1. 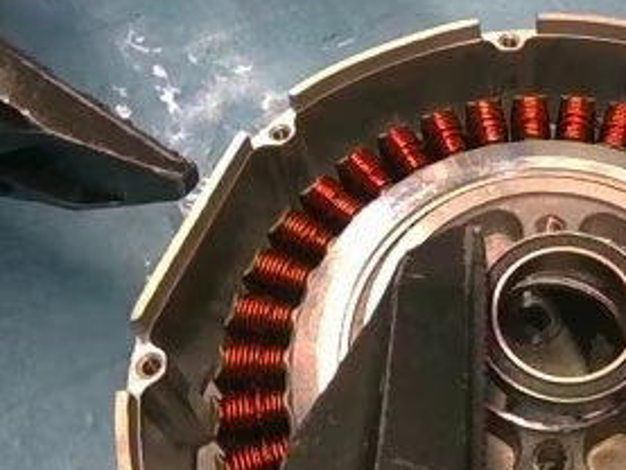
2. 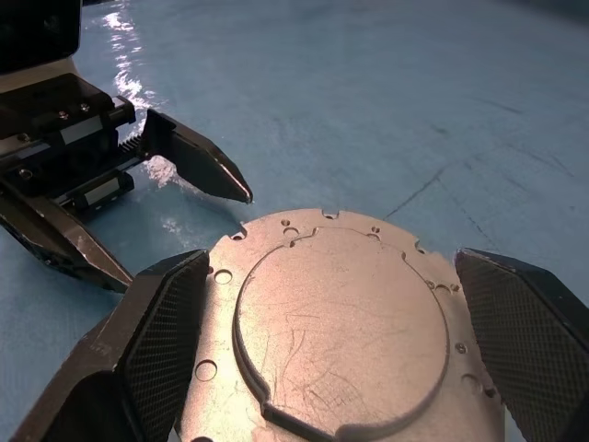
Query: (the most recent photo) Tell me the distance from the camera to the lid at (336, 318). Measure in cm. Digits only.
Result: 9.0
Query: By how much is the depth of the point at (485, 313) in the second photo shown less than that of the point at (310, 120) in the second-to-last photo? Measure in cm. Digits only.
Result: 3.6
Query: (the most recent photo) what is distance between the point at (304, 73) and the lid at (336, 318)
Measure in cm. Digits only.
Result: 28.4
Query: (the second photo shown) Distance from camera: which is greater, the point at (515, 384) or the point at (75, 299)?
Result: point at (75, 299)
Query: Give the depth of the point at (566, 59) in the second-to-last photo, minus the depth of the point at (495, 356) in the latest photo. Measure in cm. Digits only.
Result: 4.0
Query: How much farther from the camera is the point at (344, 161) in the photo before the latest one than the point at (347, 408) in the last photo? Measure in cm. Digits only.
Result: 4.8
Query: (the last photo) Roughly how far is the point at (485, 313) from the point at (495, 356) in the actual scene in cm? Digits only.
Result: 1.0
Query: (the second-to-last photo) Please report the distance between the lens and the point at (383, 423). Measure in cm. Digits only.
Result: 6.7
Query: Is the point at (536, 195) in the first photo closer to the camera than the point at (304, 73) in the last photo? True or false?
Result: true
